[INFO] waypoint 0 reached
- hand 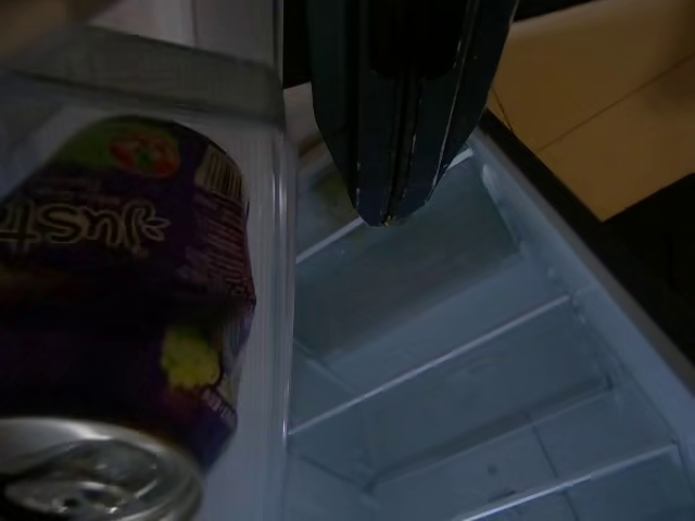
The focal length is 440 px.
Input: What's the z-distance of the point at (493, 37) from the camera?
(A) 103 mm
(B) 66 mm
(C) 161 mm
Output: B
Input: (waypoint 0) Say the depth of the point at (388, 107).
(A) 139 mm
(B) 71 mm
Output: B
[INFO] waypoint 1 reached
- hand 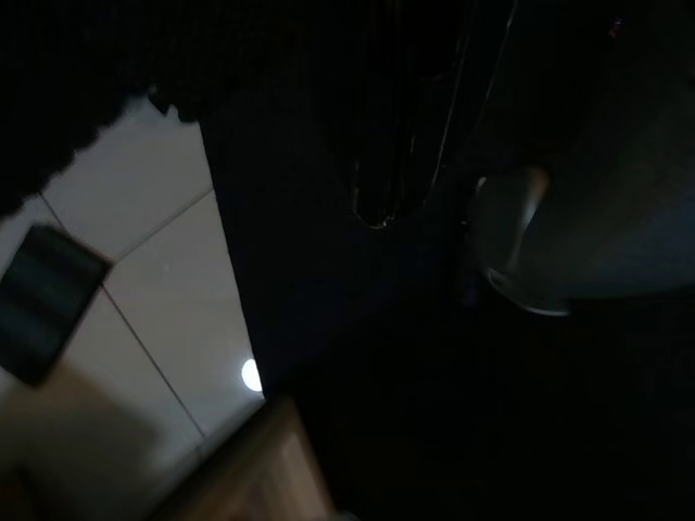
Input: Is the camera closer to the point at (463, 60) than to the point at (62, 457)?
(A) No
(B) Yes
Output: B
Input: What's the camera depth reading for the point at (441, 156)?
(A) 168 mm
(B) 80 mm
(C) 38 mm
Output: B
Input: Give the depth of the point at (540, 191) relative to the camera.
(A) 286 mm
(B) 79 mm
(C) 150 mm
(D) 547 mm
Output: A
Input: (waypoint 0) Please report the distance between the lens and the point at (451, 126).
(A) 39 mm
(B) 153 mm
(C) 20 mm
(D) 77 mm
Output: D
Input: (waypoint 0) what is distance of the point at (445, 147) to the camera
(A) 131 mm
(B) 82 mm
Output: B
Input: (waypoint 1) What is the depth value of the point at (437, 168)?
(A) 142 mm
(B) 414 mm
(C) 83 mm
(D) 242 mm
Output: C
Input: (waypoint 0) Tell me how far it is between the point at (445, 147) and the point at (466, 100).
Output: 11 mm
